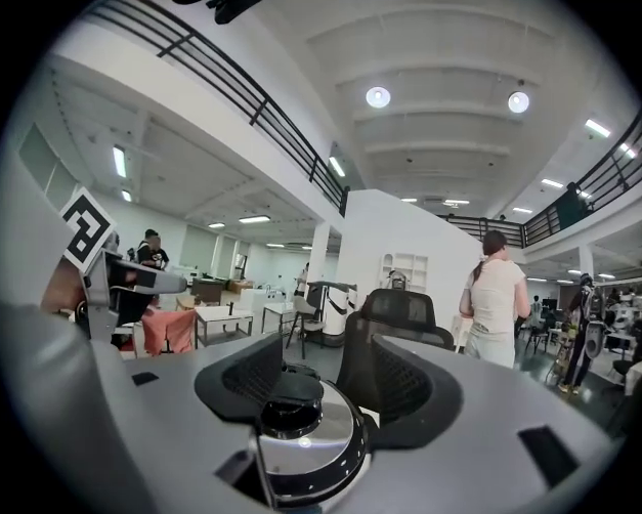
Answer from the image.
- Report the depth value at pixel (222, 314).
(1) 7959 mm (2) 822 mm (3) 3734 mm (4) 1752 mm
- (4)
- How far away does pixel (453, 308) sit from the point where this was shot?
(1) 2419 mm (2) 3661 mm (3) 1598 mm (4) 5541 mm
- (1)
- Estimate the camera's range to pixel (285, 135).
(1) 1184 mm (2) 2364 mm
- (2)
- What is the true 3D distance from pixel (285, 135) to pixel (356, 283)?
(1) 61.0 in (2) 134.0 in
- (2)
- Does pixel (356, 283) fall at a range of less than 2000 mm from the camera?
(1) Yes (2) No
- (2)
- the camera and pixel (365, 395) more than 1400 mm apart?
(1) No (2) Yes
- (1)
